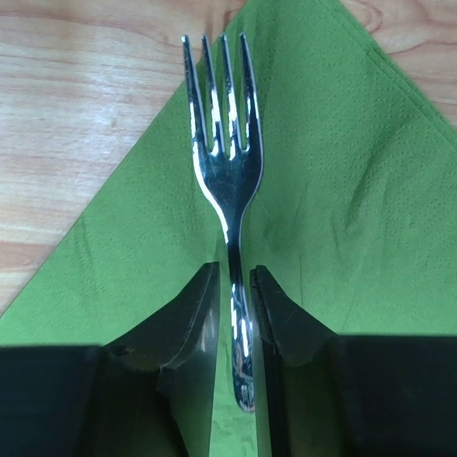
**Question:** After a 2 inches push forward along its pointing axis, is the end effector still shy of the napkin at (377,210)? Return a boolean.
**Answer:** False

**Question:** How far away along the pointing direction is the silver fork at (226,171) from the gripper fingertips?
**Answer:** Roughly 18 millimetres

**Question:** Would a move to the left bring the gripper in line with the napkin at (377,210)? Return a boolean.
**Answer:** False

